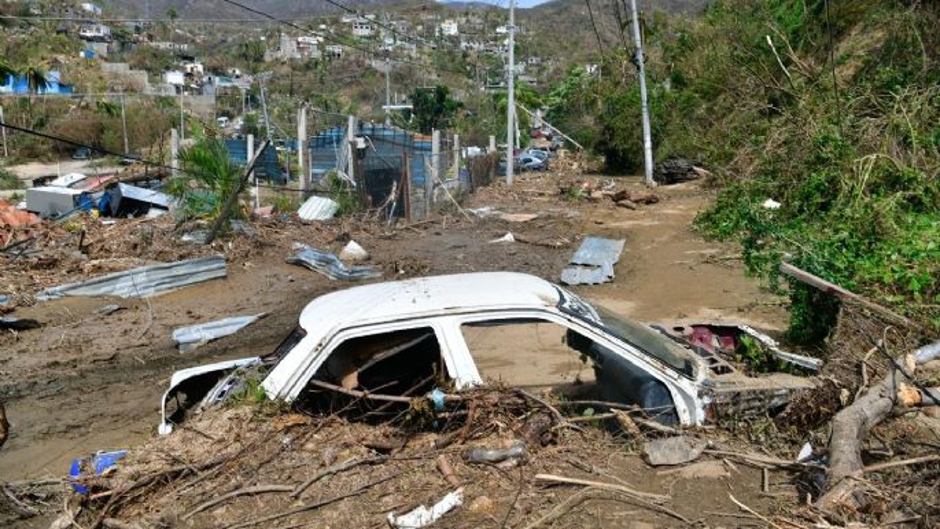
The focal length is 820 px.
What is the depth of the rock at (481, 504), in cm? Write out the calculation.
Endpoints: (468, 505), (495, 505)
Real size ≈ 12.2 cm
Size in pixels = 495 − 468 = 27 px
Distance from the camera = focal length × real size / size in pixels = 820 × 12.2 / 27 = 370.5 cm
